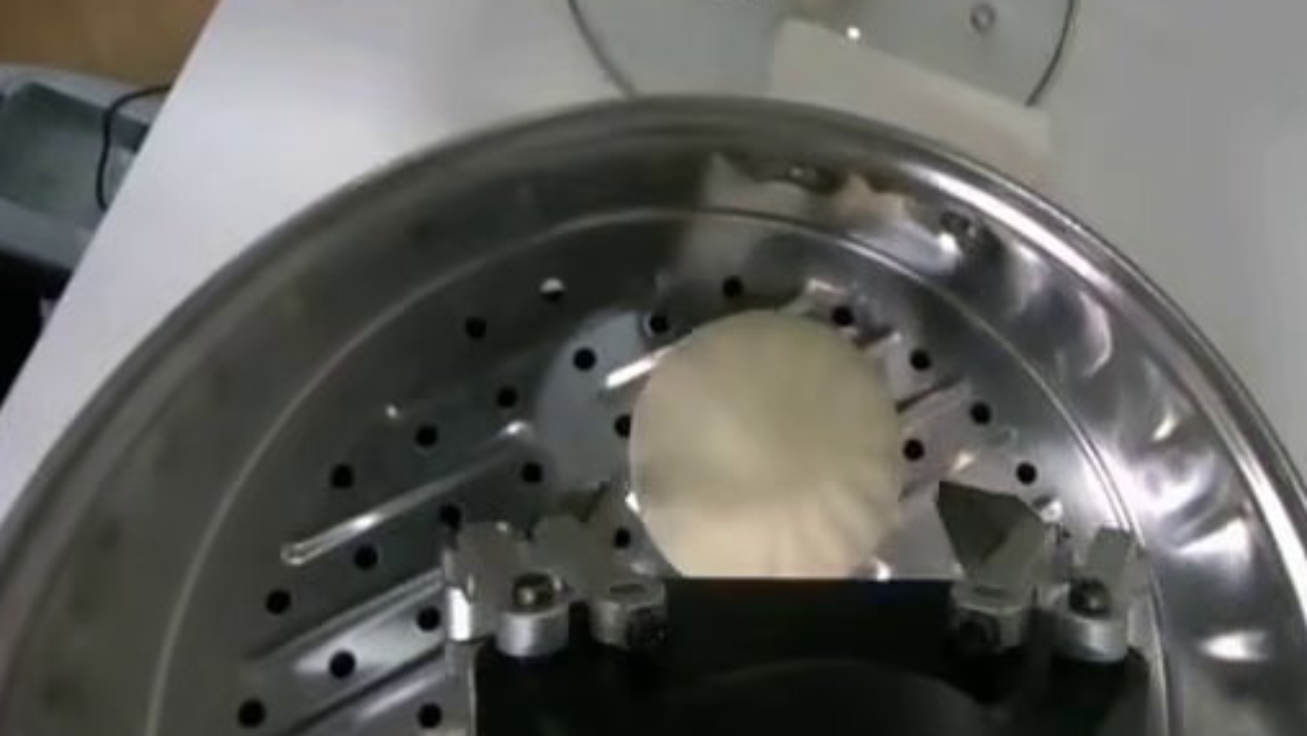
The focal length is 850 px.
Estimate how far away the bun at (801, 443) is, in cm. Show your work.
Physical size ≈ 7.3 cm
Edges: (629, 443), (904, 443)
Size in pixels = 904 - 629 = 275 px
Distance from the camera = focal length × physical size / size in pixels = 850 × 7.3 / 275 = 22.6 cm
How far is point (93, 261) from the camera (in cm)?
37.7
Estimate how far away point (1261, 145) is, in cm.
46.5
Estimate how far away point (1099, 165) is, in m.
0.448
